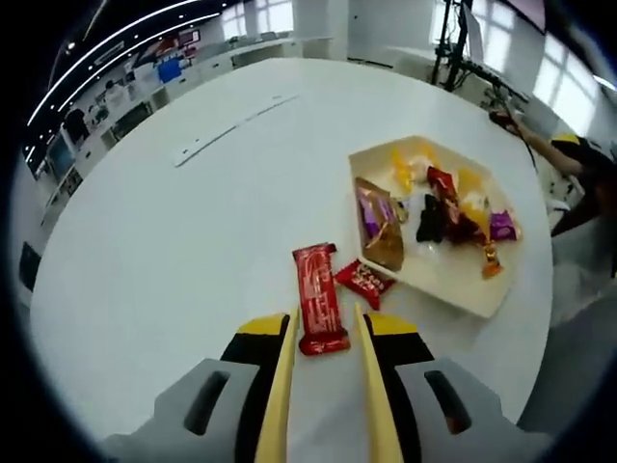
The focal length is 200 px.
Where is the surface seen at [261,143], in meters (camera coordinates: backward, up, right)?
(-0.273, 0.127, -0.091)

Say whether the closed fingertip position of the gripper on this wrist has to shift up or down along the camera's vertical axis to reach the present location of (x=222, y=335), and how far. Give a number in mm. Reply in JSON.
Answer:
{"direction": "down", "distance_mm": 36}

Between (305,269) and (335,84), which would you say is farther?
(335,84)

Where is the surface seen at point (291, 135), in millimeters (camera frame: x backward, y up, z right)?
(-281, 140, -48)

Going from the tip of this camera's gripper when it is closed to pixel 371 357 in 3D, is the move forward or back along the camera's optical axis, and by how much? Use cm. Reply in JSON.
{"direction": "back", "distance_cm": 6.0}

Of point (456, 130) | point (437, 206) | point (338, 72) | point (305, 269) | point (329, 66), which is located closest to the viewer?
point (305, 269)

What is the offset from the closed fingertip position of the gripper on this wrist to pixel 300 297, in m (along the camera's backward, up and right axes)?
(-0.017, 0.001, -0.014)

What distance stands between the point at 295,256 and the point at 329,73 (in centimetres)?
60.8

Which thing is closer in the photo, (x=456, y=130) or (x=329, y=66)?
(x=456, y=130)

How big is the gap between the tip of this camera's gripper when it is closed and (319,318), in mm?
15

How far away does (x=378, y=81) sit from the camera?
460mm

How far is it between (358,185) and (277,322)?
0.436 feet

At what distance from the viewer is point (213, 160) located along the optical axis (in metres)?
0.259

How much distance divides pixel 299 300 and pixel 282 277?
0.024 metres

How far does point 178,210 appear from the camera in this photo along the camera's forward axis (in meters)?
0.208

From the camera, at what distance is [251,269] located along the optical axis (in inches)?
6.60

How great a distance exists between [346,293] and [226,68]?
8.152 feet

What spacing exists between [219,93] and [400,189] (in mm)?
614

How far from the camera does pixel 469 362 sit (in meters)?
0.112

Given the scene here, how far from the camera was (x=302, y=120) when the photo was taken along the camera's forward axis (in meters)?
0.308

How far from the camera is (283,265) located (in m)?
0.170

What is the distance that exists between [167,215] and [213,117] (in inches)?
10.95

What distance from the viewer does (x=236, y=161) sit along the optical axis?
0.827 feet

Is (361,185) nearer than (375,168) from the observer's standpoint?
Yes

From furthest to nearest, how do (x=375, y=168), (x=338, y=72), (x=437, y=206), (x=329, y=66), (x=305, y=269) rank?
(x=329, y=66)
(x=338, y=72)
(x=375, y=168)
(x=437, y=206)
(x=305, y=269)

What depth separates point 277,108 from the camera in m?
0.344

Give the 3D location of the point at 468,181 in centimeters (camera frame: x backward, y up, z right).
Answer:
(-16.1, 4.7, 14.3)
